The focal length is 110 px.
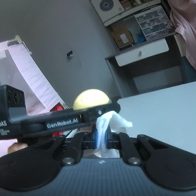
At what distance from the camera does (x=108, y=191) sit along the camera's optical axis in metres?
0.035

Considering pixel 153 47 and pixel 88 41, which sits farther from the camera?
pixel 88 41

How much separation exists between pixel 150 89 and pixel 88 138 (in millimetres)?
1723

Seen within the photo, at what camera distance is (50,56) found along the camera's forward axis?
7.530ft

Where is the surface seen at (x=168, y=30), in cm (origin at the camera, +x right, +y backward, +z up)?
(78.9, -92.0, 78.3)

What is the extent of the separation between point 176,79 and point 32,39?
10.913ft

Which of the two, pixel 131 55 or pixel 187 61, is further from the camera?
pixel 131 55

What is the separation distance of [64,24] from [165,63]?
1.917 metres

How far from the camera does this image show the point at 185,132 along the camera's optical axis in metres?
0.155

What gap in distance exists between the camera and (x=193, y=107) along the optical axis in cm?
20.2

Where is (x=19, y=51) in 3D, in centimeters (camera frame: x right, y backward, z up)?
(-55.9, -60.0, 32.9)

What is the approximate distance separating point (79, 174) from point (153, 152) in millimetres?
45

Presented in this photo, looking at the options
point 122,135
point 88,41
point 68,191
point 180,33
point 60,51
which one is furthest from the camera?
point 60,51

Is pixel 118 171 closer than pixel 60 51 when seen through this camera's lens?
Yes

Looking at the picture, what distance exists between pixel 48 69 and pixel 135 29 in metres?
2.102

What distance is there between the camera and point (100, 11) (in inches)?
49.98

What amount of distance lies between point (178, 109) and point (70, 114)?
0.856 ft

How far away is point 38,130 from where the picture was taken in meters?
0.108

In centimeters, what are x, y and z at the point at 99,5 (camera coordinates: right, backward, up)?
(0.3, -122.5, 134.5)

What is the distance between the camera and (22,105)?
15.8 cm

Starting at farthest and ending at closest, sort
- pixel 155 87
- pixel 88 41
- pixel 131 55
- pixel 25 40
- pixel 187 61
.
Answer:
pixel 25 40
pixel 88 41
pixel 155 87
pixel 131 55
pixel 187 61

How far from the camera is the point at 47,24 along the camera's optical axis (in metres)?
1.933

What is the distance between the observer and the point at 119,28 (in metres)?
1.331
